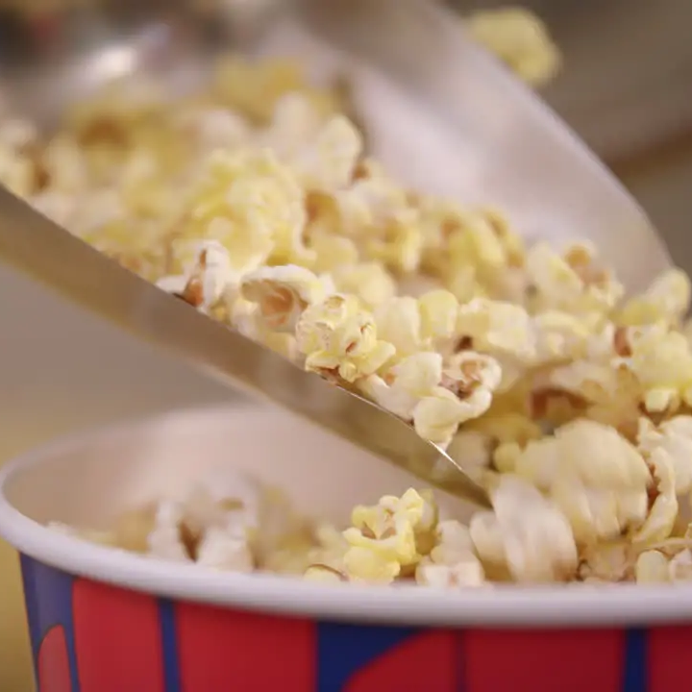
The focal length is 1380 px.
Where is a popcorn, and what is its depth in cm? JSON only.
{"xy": [590, 480], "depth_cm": 27.1}
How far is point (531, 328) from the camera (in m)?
0.304
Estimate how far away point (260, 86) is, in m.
0.355
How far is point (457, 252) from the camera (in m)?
0.332
